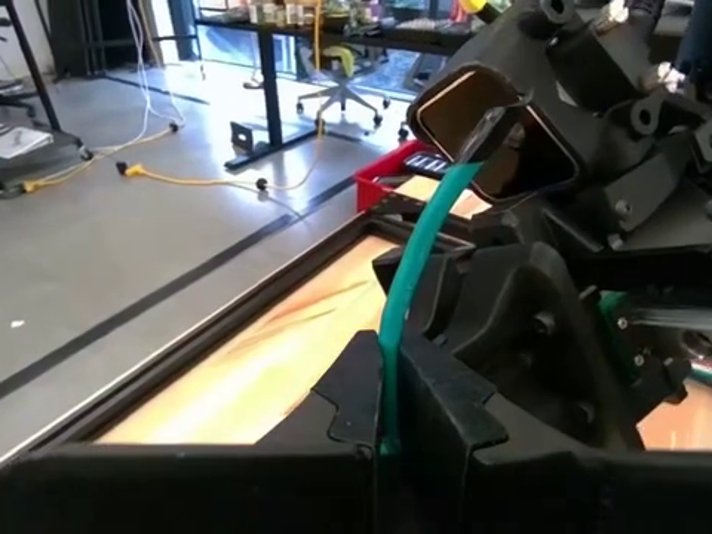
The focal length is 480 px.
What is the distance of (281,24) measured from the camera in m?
2.066

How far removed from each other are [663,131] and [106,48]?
5182 mm

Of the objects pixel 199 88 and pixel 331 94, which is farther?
pixel 199 88

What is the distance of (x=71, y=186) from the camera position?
262.0cm

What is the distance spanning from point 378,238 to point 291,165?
2.369m

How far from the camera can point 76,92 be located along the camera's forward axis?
410.0cm

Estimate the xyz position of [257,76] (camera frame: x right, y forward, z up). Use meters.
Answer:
(-0.884, 4.245, 1.699)

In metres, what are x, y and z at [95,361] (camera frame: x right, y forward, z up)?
(-0.862, 1.538, -0.311)

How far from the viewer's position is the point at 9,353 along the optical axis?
155.8cm

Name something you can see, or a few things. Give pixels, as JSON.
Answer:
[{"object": "cord", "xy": [413, 273]}]

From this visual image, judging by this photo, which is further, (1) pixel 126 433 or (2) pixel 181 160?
(2) pixel 181 160

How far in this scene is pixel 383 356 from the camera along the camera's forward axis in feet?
0.295

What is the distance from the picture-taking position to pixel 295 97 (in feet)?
12.186

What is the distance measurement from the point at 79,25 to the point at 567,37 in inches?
201.90

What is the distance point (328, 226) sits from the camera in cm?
229.4

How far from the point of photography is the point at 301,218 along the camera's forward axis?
2.345 meters

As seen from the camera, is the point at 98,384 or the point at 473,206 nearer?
the point at 473,206

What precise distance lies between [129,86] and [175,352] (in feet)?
14.985
